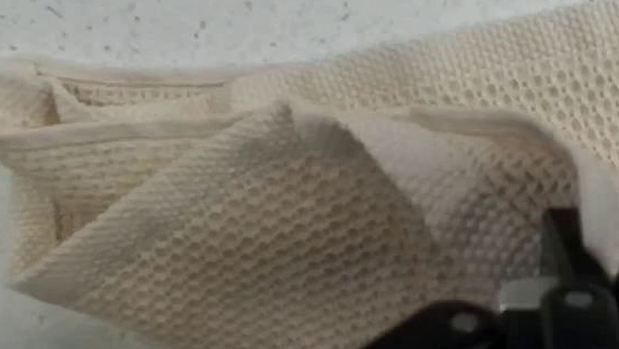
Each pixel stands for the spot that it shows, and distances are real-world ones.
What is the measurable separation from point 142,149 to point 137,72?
48 millimetres

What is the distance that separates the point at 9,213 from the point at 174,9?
10.3 centimetres

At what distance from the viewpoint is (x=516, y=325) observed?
0.397ft

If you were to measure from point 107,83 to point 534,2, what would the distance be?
6.01 inches

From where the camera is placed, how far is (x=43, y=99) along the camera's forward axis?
30.2 centimetres

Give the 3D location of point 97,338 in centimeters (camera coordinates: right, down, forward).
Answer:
(-8.0, 6.3, 33.0)

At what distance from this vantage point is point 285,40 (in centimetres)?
29.0

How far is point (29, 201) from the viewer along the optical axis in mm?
292

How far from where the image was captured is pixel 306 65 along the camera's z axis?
0.28 metres

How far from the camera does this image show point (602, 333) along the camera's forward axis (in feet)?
0.35

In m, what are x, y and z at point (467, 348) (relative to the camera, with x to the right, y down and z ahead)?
(0.022, 0.024, 0.111)

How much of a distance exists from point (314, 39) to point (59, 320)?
0.15 m

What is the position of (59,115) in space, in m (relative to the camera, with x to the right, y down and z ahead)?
(-0.085, -0.021, 0.297)

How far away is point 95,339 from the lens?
33.0 cm

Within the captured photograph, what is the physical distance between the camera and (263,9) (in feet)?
0.95

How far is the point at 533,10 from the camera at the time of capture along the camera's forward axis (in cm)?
26.8

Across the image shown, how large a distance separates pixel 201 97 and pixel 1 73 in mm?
78
